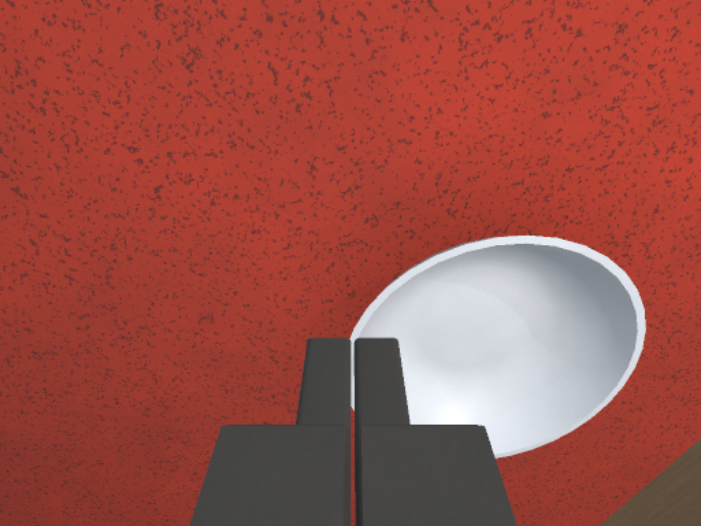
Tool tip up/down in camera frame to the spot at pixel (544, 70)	Up.
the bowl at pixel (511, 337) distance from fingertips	11.9 cm.
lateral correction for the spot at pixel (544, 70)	Right 6.4 cm.
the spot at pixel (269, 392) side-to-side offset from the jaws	Left 4.2 cm.
